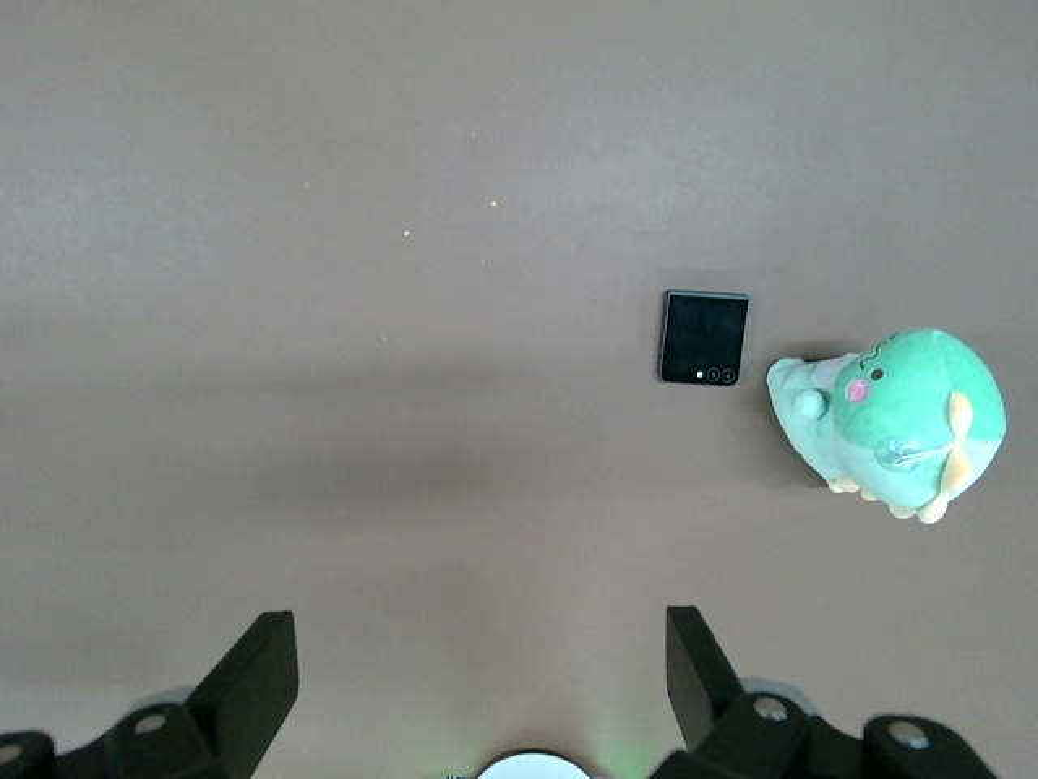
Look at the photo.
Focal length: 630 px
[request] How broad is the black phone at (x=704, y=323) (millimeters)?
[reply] It's about 72 mm across.
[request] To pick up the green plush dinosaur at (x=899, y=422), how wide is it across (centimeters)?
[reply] Best guess: 15.3 cm.
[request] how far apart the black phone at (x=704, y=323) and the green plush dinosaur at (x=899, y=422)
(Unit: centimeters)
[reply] Looks like 19.0 cm.
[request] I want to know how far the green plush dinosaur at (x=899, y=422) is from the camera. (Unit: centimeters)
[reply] Maybe 41.0 cm.
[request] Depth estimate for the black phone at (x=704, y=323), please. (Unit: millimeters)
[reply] Estimated at 558 mm.
